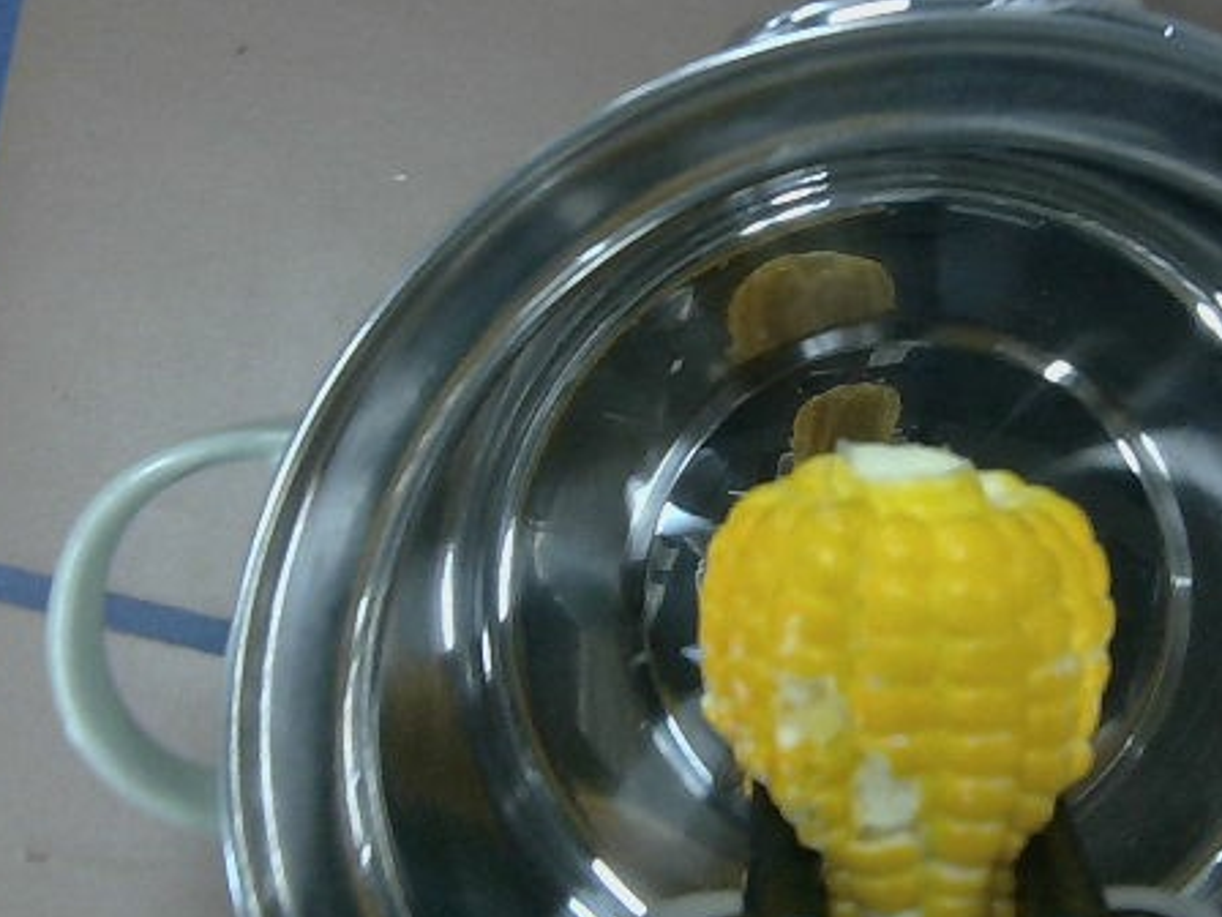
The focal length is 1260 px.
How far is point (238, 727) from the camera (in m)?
0.211
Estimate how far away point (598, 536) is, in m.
0.288
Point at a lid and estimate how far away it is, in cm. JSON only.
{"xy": [1190, 301], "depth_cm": 26.6}
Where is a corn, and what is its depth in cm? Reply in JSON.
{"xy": [906, 612], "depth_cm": 13.2}
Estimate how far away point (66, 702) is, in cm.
21.8
